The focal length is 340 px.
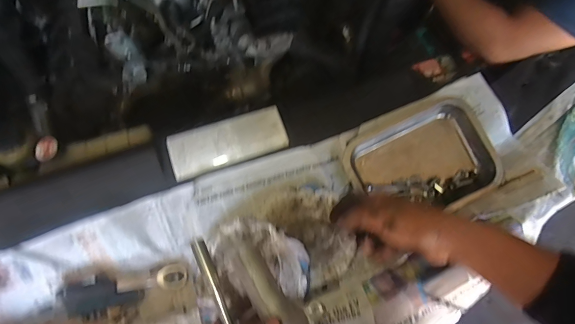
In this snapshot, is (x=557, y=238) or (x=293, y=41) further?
(x=557, y=238)

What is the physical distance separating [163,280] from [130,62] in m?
0.484

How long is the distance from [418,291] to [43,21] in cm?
103.3

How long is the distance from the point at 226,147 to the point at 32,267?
369mm

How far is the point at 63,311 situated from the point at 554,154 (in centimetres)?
92.1

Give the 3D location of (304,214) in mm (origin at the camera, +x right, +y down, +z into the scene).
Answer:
(30, 90, 587)

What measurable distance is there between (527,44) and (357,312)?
63.6 centimetres

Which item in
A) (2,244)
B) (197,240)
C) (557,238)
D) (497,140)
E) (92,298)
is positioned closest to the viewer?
(197,240)

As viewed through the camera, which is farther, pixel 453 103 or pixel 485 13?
pixel 485 13

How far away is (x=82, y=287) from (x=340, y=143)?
20.15 inches

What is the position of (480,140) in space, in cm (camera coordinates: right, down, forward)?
(35.2, -3.9, 62.3)

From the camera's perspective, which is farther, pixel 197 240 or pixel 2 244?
pixel 2 244

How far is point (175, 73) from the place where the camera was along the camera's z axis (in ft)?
2.694

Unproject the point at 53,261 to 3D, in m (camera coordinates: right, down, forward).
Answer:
(-0.387, 0.165, 0.564)

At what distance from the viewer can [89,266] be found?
58.2cm

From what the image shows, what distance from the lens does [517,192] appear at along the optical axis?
1.945ft

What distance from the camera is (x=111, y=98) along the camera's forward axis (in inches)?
31.70

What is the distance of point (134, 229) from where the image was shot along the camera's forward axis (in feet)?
1.919

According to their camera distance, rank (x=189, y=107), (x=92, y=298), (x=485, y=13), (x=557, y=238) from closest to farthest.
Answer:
(x=92, y=298)
(x=485, y=13)
(x=189, y=107)
(x=557, y=238)

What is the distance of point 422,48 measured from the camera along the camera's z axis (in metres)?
0.776

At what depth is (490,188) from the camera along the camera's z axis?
605 mm

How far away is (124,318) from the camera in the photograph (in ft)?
1.898

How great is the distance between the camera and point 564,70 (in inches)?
27.24
